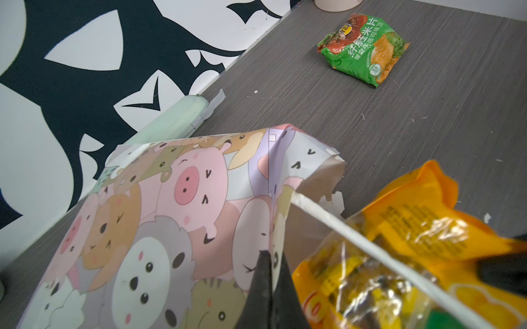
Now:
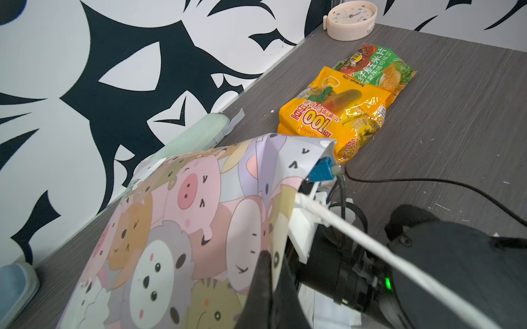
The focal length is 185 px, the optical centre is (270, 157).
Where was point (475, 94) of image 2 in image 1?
[470, 67]
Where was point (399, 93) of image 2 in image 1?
[391, 67]
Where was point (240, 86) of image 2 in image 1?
[221, 65]
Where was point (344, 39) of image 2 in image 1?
[333, 9]
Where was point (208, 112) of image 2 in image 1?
[186, 94]
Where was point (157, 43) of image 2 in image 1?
[115, 11]
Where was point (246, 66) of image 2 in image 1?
[226, 42]
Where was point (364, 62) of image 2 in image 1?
[354, 35]
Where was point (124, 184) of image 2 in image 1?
[96, 177]
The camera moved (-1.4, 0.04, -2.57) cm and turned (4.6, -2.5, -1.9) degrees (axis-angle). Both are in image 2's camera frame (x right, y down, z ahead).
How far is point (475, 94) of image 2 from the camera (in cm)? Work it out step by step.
Match in image 1: (470, 67)
Lens distortion: small, but non-square pixels can throw off triangulation
Depth ≈ 33.6 cm
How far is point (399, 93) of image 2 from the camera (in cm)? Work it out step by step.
Match in image 1: (391, 67)
Lens distortion: small, but non-square pixels can throw off triangulation
Depth ≈ 35.5 cm
